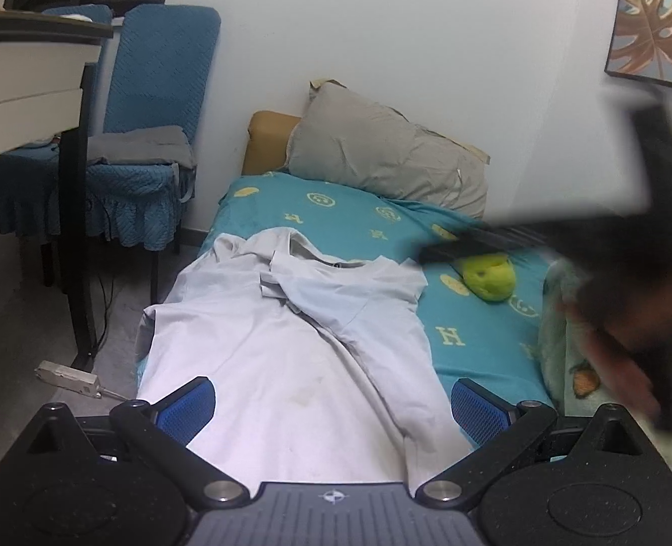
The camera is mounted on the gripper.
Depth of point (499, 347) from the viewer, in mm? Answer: Roughly 588 mm from the viewpoint.
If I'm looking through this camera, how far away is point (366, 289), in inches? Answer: Its depth is about 21.5 in.
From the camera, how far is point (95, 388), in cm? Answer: About 69.2 cm from the camera.
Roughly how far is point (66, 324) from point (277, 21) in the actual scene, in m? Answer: Just about 1.178 m.
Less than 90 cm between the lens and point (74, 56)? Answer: Yes
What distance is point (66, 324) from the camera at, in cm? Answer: It's 85.1 cm away.
